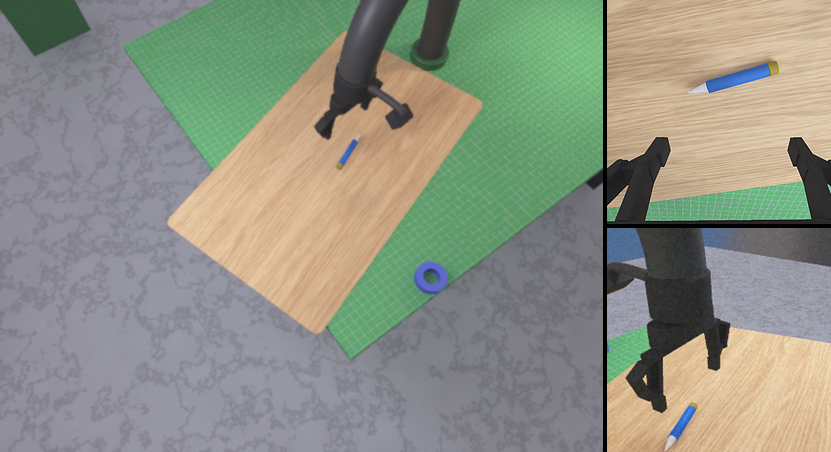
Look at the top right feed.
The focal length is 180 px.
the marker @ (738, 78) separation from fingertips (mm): 75
